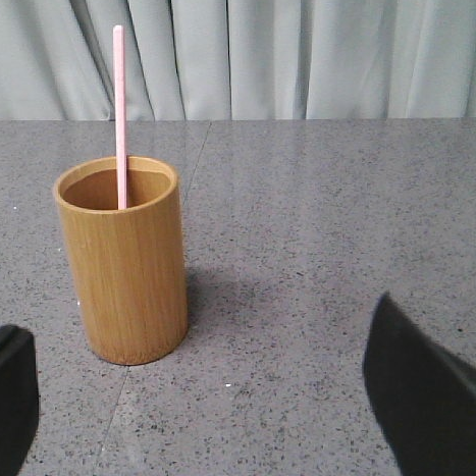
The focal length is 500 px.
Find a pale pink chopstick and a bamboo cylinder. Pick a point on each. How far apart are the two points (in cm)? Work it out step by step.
Pale pink chopstick: pixel (119, 33), depth ≈ 33.8 cm
Bamboo cylinder: pixel (125, 252), depth ≈ 30.8 cm
Gap in the image plane ≈ 14.5 cm
Depth gap = 33.8 − 30.8 = 3.0 cm
Total distance = √(gap in the image plane² + depth gap²) = √(14.5² + 3.0²) = 14.8 cm
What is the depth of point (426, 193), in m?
0.54
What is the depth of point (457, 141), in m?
0.63
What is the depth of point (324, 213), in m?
0.52
